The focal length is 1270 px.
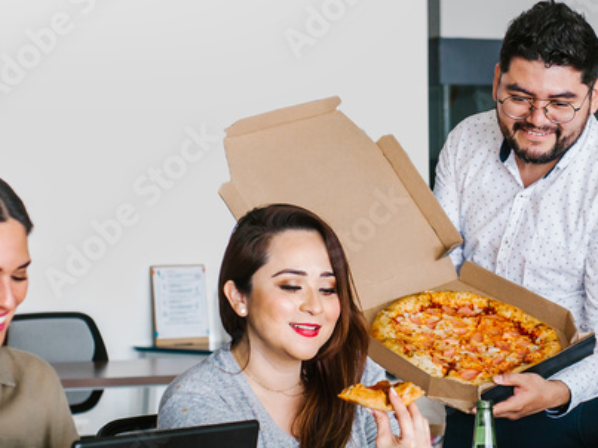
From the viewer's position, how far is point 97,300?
16.8 ft

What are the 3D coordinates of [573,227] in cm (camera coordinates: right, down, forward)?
(57, 1, 262)

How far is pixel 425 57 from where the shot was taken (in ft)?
17.2

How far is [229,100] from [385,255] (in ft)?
8.80

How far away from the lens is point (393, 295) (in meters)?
2.58

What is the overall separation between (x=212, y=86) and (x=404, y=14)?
0.84 metres

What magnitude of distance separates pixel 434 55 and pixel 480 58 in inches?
8.9

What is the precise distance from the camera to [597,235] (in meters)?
2.58

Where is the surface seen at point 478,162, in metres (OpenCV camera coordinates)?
(0.40, -0.14, 2.78)

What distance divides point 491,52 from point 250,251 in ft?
14.1

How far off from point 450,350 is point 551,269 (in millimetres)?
389

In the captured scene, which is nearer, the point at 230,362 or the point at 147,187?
the point at 230,362

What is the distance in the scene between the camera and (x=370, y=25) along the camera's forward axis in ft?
17.1

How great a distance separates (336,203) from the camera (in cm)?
257

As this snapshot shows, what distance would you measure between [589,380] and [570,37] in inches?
26.7

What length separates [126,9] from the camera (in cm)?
512

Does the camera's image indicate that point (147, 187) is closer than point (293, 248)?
No

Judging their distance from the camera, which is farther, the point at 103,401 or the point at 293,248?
the point at 103,401

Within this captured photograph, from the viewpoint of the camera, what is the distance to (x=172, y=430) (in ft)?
5.01

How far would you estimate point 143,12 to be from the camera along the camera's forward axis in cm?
513

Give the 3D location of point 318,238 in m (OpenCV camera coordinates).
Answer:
(0.03, 0.02, 2.11)
